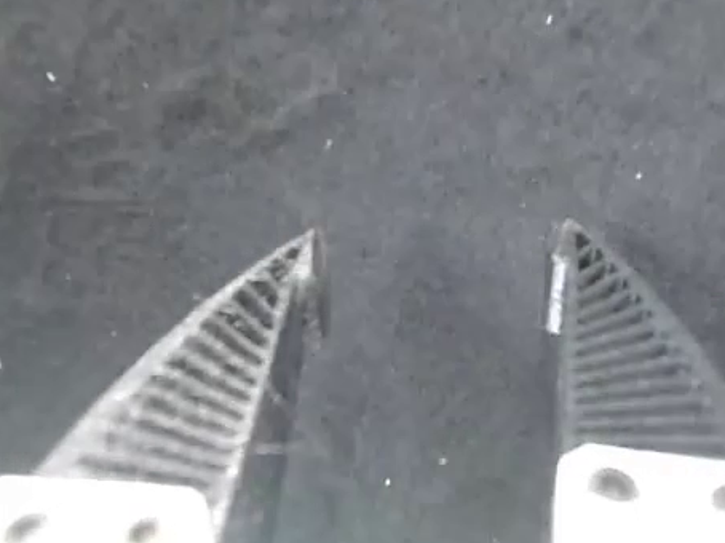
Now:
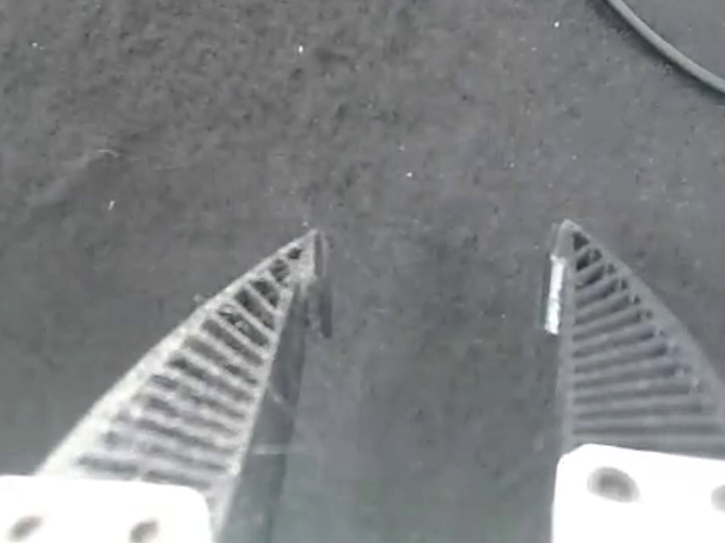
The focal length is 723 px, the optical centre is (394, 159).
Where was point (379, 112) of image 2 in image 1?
[618, 105]
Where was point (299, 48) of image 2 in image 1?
[546, 19]
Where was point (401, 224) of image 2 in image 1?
[621, 228]
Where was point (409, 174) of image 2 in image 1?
[638, 178]
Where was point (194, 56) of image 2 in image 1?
[434, 5]
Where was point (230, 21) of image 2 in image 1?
out of view
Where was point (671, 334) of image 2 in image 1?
on the gripper
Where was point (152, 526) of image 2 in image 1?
on the gripper
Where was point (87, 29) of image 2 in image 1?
out of view
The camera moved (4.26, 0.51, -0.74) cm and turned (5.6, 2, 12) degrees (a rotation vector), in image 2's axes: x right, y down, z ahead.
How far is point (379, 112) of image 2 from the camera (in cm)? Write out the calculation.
Match in image 1: (618, 105)
Lens distortion: small
Without the rotation = (618, 105) rotated by (-5.6, -2, -12) degrees = (581, 133)
Parallax in x = 581 - 379 = 202 px
Pixels from centre = 581 - 394 = 187 px
Depth = (focal length * move right - pixels from centre * move ahead) / parallax = (723 * 4.26 - 187 * (-0.74)) / 202 = (3079.98 - (-138.38)) / 202 = 3218.36 / 202 = 15.9 cm
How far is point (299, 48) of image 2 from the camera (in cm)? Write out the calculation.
Match in image 1: (546, 19)
Lens distortion: small
Without the rotation = (546, 19) rotated by (-5.6, -2, -12) degrees = (493, 66)
Parallax in x = 493 - 299 = 194 px
Pixels from centre = 493 - 394 = 99 px
Depth = (focal length * move right - pixels from centre * move ahead) / parallax = (723 * 4.26 - 99 * (-0.74)) / 194 = (3079.98 - (-73.26)) / 194 = 3153.24 / 194 = 16.3 cm
